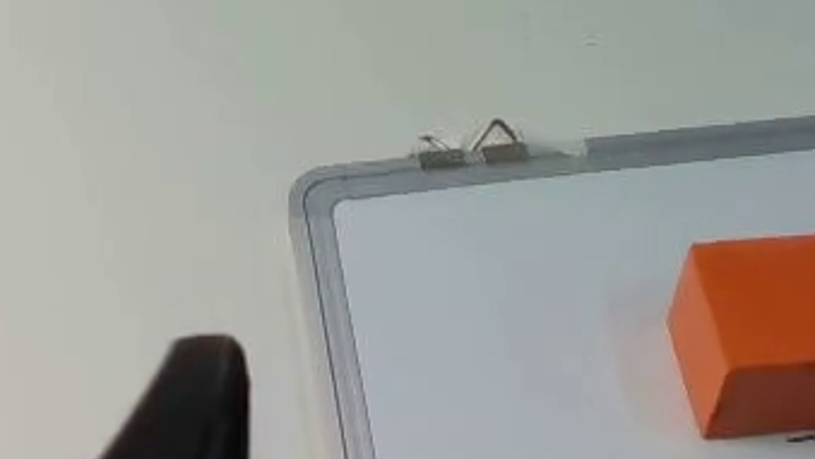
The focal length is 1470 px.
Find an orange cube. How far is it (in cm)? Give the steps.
Position in the image: (770, 335)
Endpoints: (764, 236), (774, 435)
Apparent size = sqrt((774 - 764)^2 + (435 - 236)^2) = 199 px
Real size: about 6.9 cm
Depth = focal length * real size / apparent size = 1470 * 6.9 / 199 = 51.0 cm
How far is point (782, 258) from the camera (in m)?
0.509
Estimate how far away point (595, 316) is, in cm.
55.8
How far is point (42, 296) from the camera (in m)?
0.567
